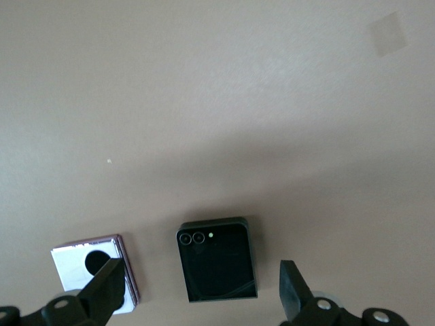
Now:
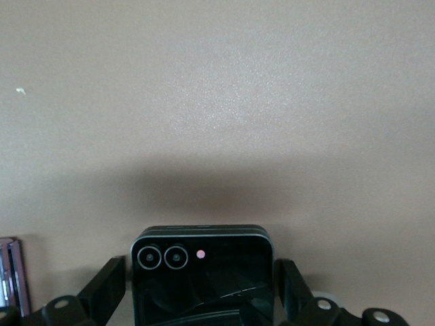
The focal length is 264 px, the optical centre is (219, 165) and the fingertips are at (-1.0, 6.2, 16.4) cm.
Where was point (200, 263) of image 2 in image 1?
[211, 240]
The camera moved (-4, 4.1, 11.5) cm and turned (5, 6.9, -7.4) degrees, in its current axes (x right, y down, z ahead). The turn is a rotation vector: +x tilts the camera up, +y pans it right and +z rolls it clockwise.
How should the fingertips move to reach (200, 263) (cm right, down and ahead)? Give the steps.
Same point in image 1: (211, 240)
Lens distortion: small
Without the rotation = (211, 240) rotated by (-5, -6.9, 7.4) degrees = (167, 263)
Parallax in x = 167 - 200 = -33 px
Pixels from centre = 167 - 219 = -52 px
Depth = (focal length * move right - pixels from centre * move ahead) / parallax = (264 * (-4) - (-52) * 11.5) / (-33) = (-1056 - (-598)) / (-33) = -458 / (-33) = 13.9 cm
Right of the camera = (x - centre x) * depth / focal length = (200 - 219) * 13.9 / 264 = -1.0 cm
Down from the camera = (y - centre y) * depth / focal length = (263 - 165) * 13.9 / 264 = 5.2 cm
From the fingertips = (right, down, depth) - fingertips = (-1.0, 5.2, 13.9) - (-1.0, 6.2, 16.4) = (0.0, -1.0, -2.5) cm
Would the fingertips close on that exact spot? maybe
